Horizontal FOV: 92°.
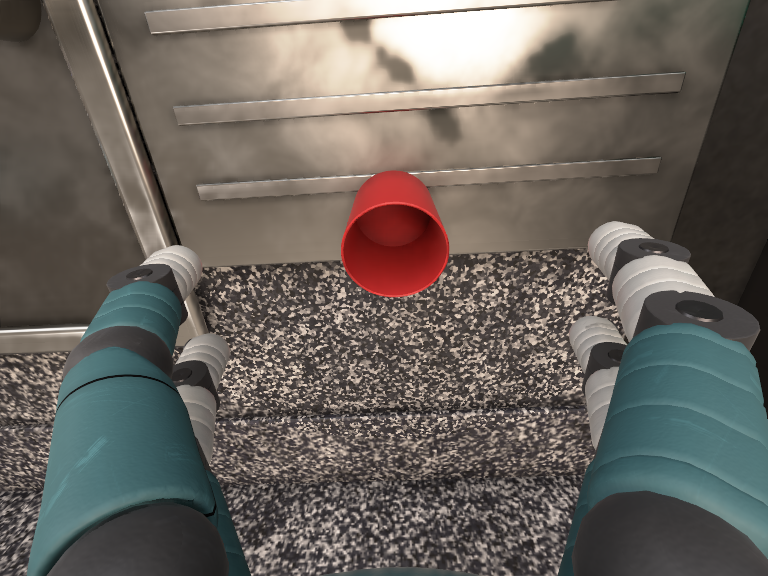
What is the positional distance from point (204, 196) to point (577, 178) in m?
0.359

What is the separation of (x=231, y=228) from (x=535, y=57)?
0.322 meters

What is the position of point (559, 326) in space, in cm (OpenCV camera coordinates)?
(21.8, 4.8, 45.7)

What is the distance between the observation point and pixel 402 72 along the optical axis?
315 millimetres

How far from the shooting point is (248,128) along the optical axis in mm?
337

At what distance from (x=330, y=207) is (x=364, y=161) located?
0.057 metres

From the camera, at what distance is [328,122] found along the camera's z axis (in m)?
0.334

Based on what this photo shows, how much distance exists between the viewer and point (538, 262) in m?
0.417

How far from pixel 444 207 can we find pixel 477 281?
0.106 m

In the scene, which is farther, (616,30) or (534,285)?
(534,285)

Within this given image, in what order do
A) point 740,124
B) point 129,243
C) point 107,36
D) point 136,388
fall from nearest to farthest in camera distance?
point 136,388 → point 107,36 → point 129,243 → point 740,124

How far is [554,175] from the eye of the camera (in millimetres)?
348

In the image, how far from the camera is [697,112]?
327 mm

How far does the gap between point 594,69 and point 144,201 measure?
0.426m

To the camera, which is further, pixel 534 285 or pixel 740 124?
pixel 740 124

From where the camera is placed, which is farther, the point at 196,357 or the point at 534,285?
the point at 534,285

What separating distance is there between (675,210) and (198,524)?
0.463 metres

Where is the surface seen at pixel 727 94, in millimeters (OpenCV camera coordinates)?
(1048, -590, 1126)

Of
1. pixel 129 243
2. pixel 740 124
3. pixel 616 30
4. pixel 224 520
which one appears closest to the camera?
pixel 224 520

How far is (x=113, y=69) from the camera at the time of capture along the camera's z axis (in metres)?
0.312

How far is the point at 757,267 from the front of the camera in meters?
1.384

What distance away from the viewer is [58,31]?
0.968 feet

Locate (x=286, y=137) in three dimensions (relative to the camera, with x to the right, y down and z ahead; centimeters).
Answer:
(-9.0, -13.9, 34.0)
